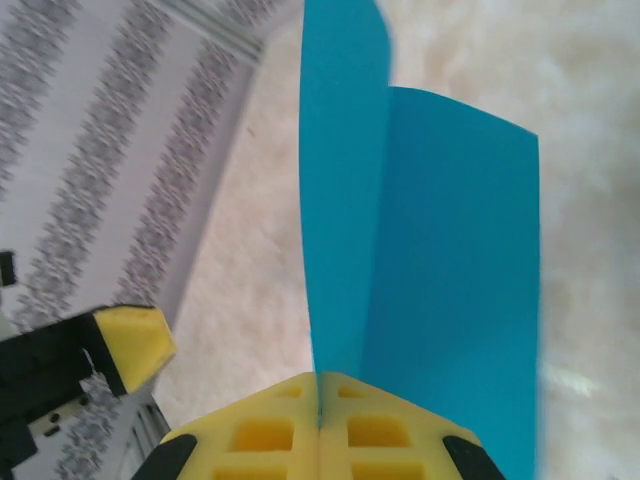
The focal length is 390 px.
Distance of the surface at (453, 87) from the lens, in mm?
It's roughly 330 millimetres from the lens.
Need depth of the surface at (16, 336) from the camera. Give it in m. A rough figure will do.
Its depth is about 0.23 metres.
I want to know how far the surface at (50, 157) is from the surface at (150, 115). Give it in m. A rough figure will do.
Somewhere around 0.18 metres.
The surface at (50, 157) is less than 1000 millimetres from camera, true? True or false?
true
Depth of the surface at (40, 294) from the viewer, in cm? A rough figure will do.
I'd say 63 centimetres.
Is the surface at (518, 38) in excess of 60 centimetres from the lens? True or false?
false
